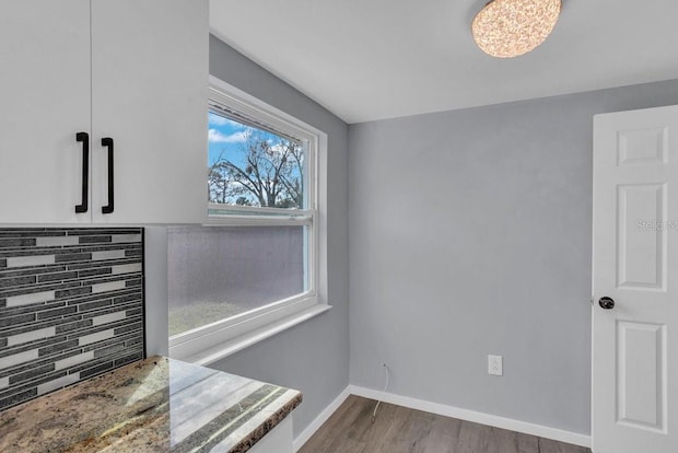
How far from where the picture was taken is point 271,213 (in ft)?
7.10

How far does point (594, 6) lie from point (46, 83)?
1.80 meters

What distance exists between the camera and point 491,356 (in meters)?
2.43

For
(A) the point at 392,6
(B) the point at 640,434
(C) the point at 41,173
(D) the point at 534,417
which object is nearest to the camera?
(C) the point at 41,173

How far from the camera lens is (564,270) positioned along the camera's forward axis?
7.37 feet

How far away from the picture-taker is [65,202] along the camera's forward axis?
72cm

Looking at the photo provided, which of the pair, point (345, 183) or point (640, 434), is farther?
point (345, 183)

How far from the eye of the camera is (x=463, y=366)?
2.51 meters

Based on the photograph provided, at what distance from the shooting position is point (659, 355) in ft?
6.23

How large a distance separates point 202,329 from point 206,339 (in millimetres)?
49

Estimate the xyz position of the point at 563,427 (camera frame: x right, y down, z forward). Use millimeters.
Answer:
(1456, 1299, 2243)

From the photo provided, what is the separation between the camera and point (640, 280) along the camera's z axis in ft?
6.34

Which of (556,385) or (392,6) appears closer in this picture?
(392,6)

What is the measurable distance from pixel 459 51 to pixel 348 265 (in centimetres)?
175

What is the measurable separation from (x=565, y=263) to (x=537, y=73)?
47.0 inches

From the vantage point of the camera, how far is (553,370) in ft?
7.46

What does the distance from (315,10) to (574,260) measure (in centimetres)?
212

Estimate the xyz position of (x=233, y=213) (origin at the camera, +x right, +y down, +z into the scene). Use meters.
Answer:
(-0.56, -0.07, 1.86)

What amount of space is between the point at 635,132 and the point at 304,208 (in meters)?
2.04

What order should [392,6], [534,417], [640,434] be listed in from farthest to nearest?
[534,417] > [640,434] > [392,6]

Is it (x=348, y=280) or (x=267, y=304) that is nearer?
(x=267, y=304)

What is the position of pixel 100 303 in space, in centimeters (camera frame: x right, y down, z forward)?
(-77, 25, 112)

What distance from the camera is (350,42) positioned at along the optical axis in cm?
161
